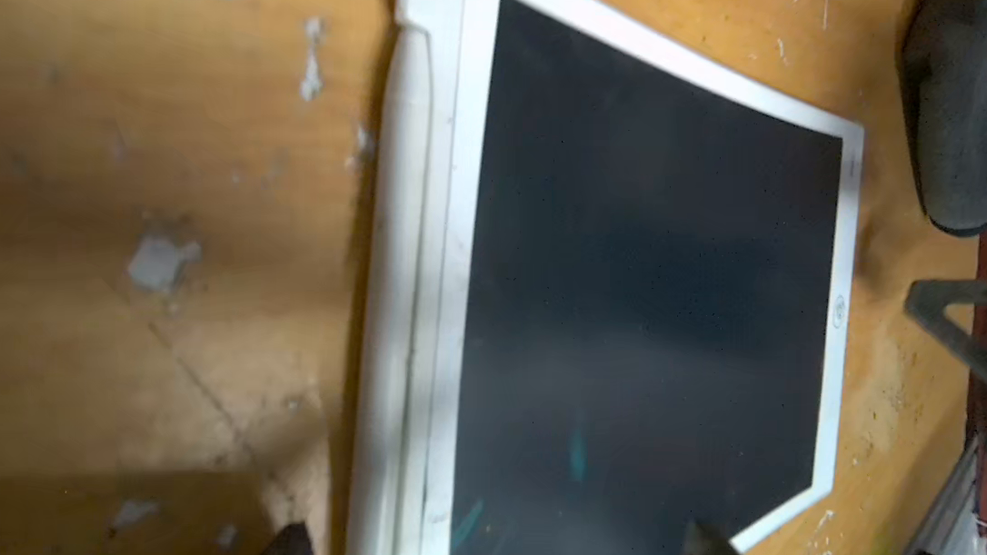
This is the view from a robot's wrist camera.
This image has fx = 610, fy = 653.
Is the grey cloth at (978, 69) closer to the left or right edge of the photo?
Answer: Right
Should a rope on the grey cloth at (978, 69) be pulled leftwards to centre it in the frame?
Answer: Yes
